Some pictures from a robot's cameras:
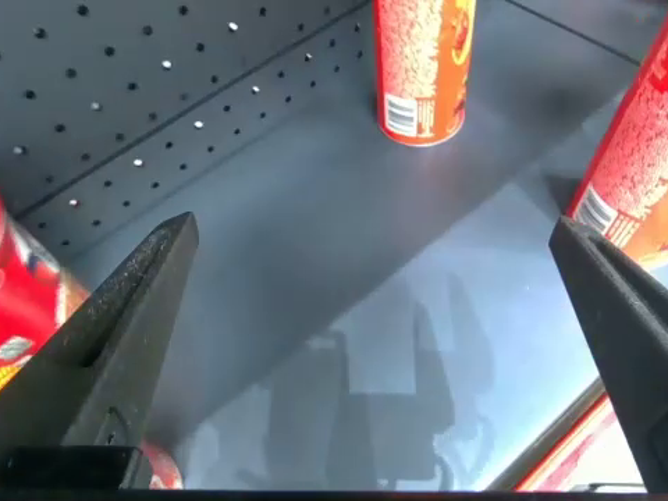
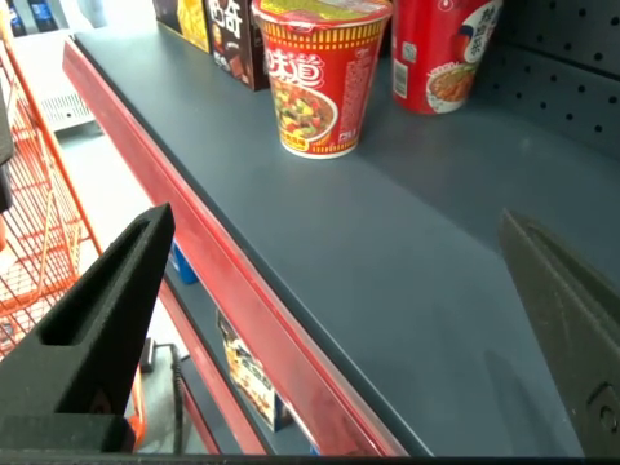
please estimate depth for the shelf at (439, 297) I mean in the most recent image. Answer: 10.8 inches
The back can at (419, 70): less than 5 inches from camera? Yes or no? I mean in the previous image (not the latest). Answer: no
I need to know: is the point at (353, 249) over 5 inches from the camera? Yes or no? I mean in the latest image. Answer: yes
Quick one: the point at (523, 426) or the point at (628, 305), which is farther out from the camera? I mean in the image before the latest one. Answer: the point at (523, 426)
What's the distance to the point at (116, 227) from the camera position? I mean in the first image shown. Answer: 13.2 inches
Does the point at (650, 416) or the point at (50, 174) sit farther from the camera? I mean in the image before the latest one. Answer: the point at (50, 174)
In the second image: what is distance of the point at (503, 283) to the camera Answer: 11.1 inches
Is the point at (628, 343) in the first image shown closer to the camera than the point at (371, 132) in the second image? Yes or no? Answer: yes
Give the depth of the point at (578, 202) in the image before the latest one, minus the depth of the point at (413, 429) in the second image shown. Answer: 2.3 inches
